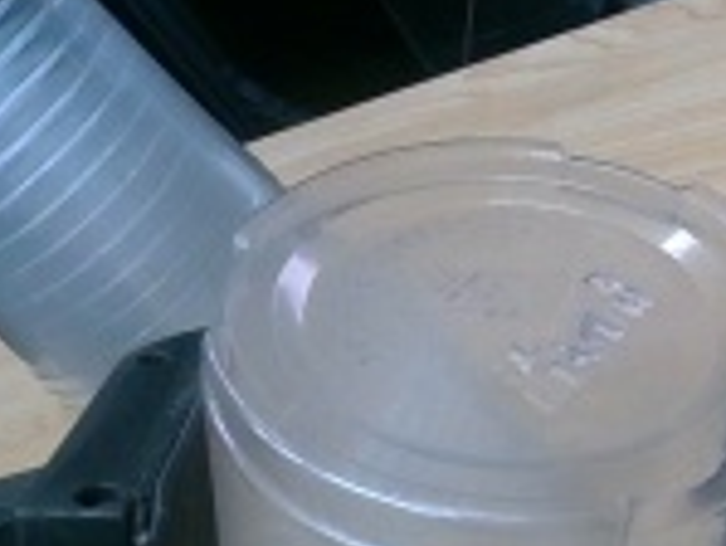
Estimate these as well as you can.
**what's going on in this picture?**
a round clear plastic container with raised marks on its flat end is next to a dark gripper part, with a ribbed see-through plastic object and a light wood surface behind it.

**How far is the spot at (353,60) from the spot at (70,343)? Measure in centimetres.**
164.0 centimeters

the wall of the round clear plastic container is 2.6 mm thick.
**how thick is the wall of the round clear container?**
2.6 mm

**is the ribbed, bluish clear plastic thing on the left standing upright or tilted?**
tilted

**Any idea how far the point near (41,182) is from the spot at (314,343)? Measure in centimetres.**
9.4 centimeters

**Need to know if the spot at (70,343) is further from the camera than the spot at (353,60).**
No

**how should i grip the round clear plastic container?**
hold it gently around the sides so the thin plastic doesn't get squashed.

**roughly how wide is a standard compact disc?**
a standard cd is about 12 centimeters across.

